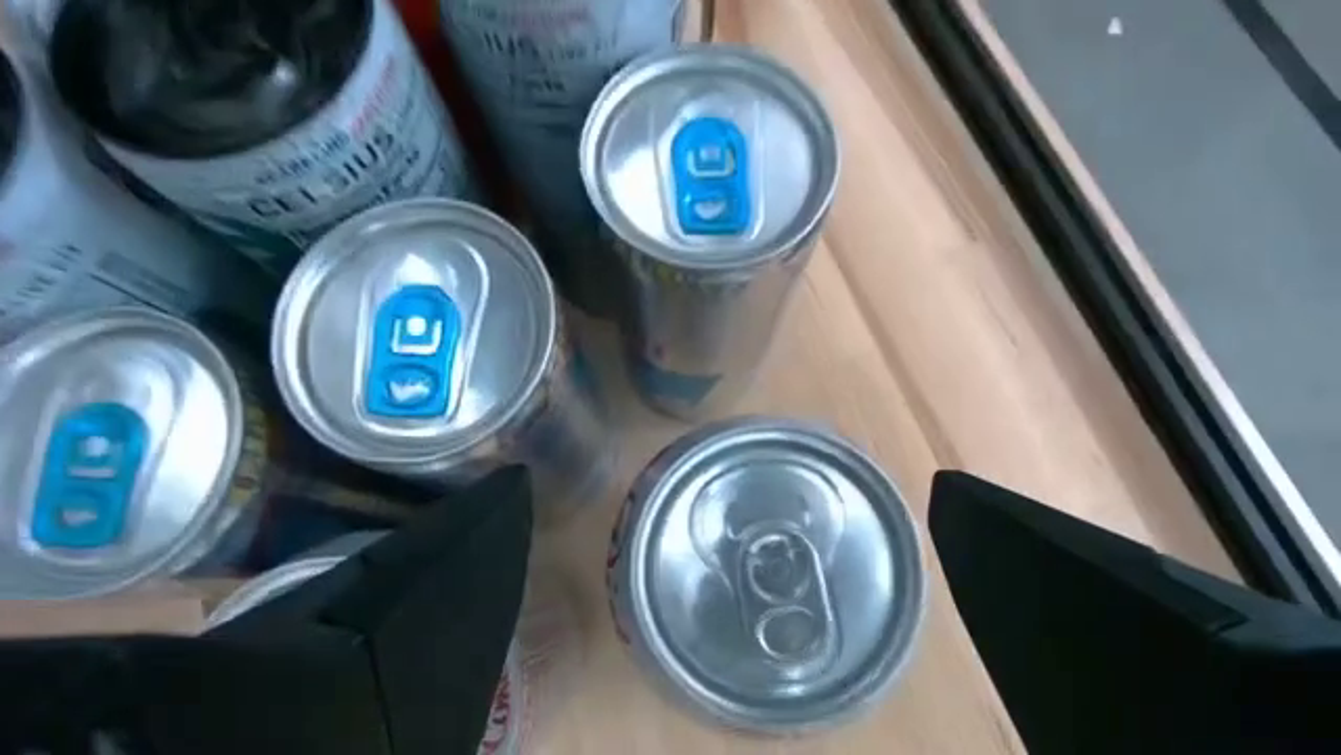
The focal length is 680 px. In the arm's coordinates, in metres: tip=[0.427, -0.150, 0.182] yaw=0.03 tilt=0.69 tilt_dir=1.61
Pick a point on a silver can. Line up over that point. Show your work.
Silver can: at (770, 556)
Where the gripper would land: (741, 507)
Error right in the image ≈ 0.006 m
Error up in the image ≈ -0.009 m
Image right, in the arm's axes = (cos(yaw), sin(yaw)) = (cos(0.03), sin(0.03)) = (1.000, 0.030)
Image up, in the arm's axes = (-sin(yaw), cos(yaw)) = (-0.030, 1.000)
Move = error right × image right + error up × image up = 0.006 × (1.000, 0.030) + (-0.009) × (-0.030, 1.000) = (0.006, -0.009) m
Target = tip + move = (0.427, -0.150) + (0.006, -0.009) = (0.433, -0.159) m
Distance to move = √(0.006² + (-0.009)²) = 0.011 m
Lined up to begin with (within 0.02 m)? 0.011 < 0.02, so yes
